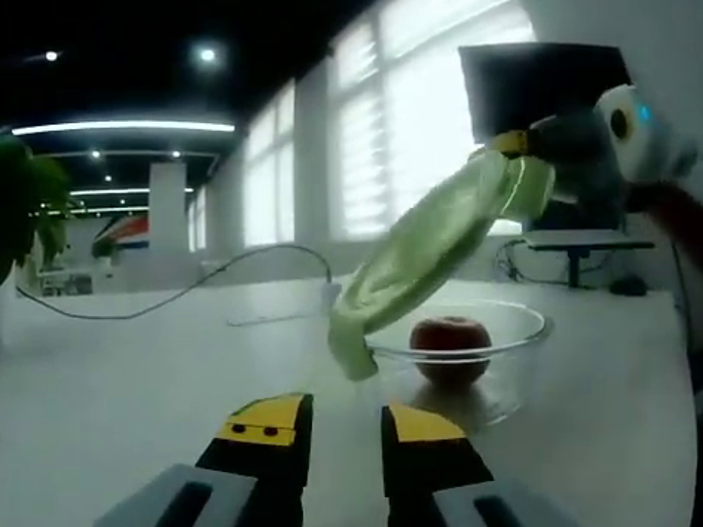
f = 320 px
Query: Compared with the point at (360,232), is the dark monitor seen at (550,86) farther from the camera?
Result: Nope
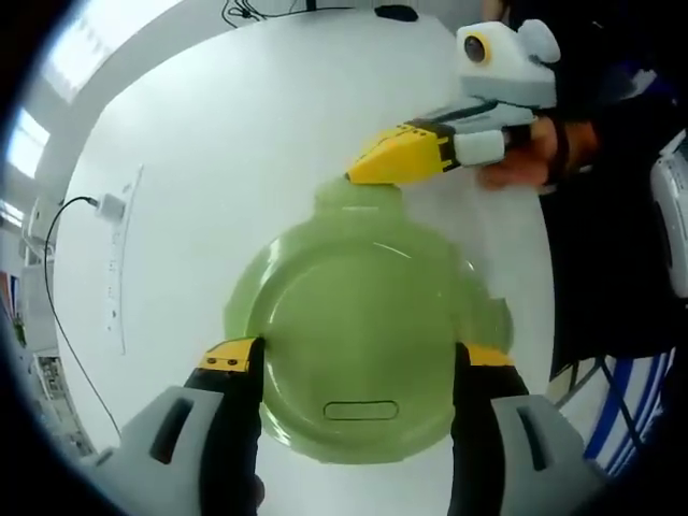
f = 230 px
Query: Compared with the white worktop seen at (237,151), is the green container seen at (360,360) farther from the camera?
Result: Nope
